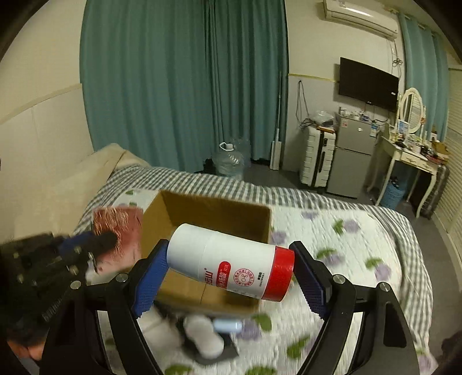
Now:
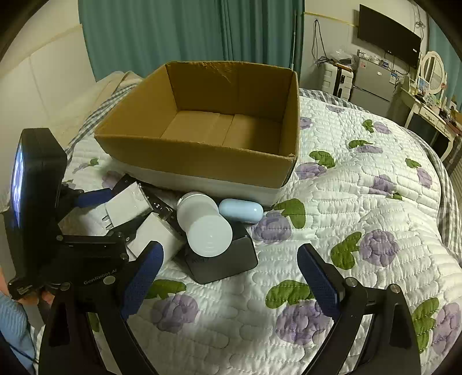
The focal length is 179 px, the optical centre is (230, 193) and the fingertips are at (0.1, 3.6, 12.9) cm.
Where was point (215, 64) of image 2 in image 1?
[202, 198]
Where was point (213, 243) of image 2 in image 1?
[212, 353]
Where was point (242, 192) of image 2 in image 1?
[227, 314]
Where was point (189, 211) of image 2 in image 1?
[194, 333]
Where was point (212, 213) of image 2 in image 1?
[210, 338]
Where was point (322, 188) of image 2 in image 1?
[285, 305]
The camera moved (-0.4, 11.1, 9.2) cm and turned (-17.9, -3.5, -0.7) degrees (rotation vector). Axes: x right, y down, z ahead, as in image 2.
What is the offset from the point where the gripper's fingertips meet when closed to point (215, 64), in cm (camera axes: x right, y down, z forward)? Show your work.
Same point in image 1: (202, 198)
Lens distortion: too large to triangulate
Depth ≈ 22.7 cm
Right of the camera ≈ -2.5 cm
Down from the camera ≈ -20.5 cm
Offset = (right, down, depth) - fingertips = (-2.5, -20.5, 22.7) - (0.1, 3.6, 12.9) = (-2.6, -24.1, 9.8) cm
Between the fingers? no
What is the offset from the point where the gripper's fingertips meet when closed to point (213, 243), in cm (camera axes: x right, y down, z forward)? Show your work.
Same point in image 1: (212, 353)
Lens distortion: too large to triangulate
Depth ≈ 11.9 cm
Right of the camera = (x - centre x) × depth / focal length = (213 - 230) × 11.9 / 179 = -1.1 cm
Down from the camera = (y - centre y) × depth / focal length = (243 - 193) × 11.9 / 179 = 3.3 cm
Offset = (right, down, depth) - fingertips = (-1.1, 3.3, 11.9) - (0.1, 3.6, 12.9) = (-1.2, -0.3, -1.0) cm
Between the fingers? yes
